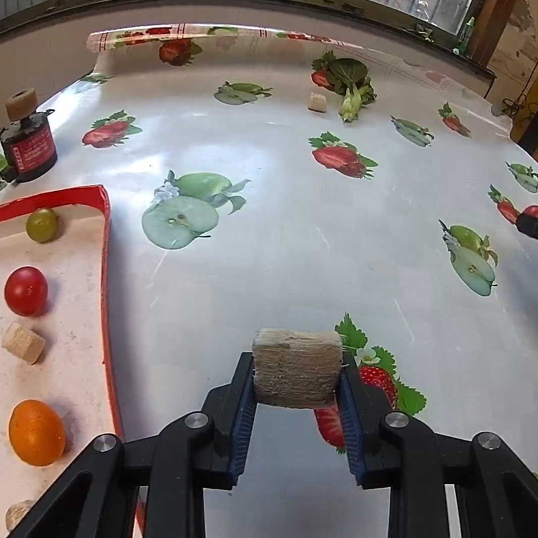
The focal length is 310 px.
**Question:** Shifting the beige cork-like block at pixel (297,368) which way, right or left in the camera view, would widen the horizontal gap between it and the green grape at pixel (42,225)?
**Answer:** Right.

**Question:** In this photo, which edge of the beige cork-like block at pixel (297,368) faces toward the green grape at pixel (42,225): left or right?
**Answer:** Left.

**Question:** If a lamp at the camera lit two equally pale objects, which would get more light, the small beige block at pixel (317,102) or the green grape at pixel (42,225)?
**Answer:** The green grape.

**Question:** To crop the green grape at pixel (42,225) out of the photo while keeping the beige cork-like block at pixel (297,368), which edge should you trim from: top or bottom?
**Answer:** Top.

